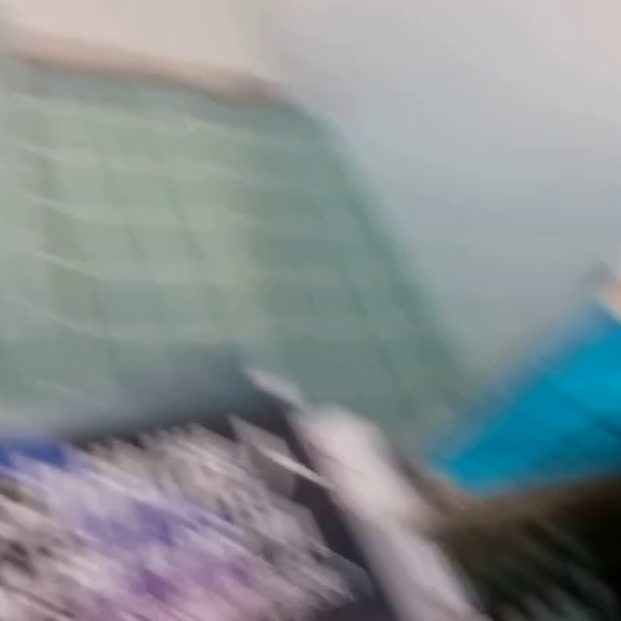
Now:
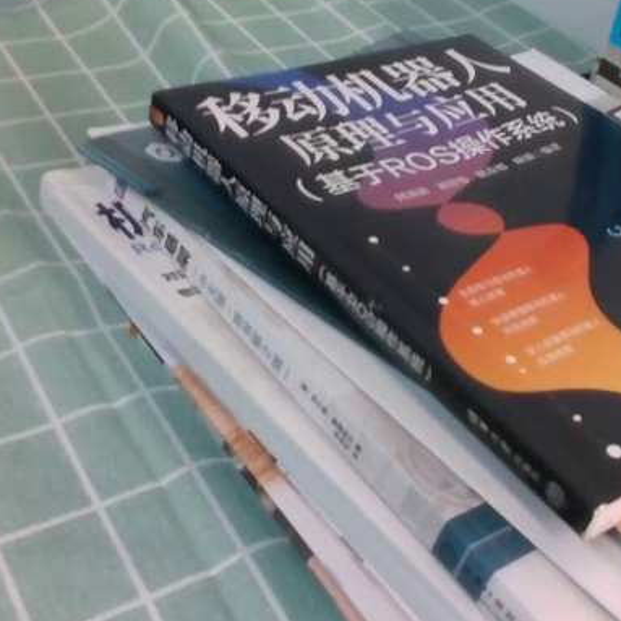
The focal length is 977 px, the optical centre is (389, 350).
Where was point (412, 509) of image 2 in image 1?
out of view
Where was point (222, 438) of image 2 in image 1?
out of view
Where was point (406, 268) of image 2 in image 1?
out of view
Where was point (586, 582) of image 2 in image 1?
out of view
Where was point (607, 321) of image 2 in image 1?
out of view
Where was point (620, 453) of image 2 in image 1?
out of view
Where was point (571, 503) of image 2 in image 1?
out of view
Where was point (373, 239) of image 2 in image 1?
out of view
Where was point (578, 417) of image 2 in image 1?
out of view
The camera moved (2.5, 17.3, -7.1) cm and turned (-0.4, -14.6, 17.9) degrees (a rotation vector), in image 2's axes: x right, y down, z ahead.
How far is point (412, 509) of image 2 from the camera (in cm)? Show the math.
Match in image 1: out of view, so can't triangulate
Depth ≈ 27.4 cm
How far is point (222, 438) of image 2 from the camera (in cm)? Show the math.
Match in image 1: out of view, so can't triangulate
Depth ≈ 33.5 cm
